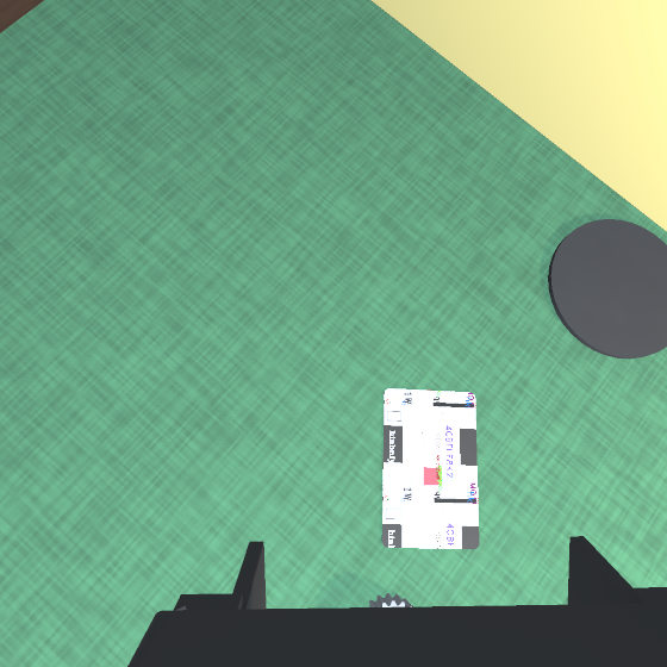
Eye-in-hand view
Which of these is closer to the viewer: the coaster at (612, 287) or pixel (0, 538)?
Looking at the coaster at (612, 287) and pixel (0, 538), the camera sits closer to pixel (0, 538).
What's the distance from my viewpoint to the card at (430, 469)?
Measured from the camera, the card at (430, 469) is 289 millimetres away.
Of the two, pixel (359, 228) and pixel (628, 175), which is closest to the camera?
Comparing pixel (359, 228) and pixel (628, 175), the smaller distance from the camera belongs to pixel (359, 228).
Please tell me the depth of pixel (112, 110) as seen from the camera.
The camera is separated from pixel (112, 110) by 321 millimetres.
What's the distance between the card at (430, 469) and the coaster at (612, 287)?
The vector from the card at (430, 469) to the coaster at (612, 287) has a length of 163 millimetres.
